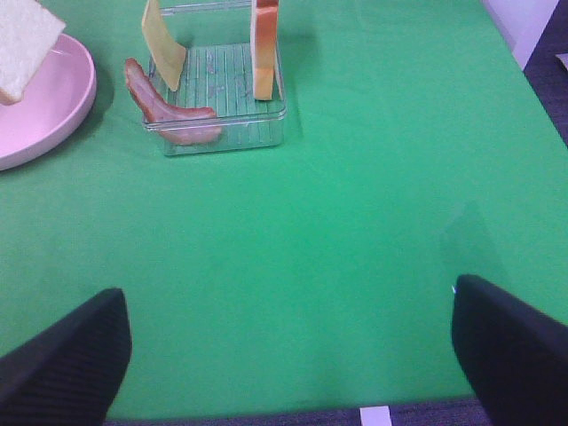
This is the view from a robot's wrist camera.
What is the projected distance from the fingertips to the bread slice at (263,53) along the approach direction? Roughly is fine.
0.35 metres
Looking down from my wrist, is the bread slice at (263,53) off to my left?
yes
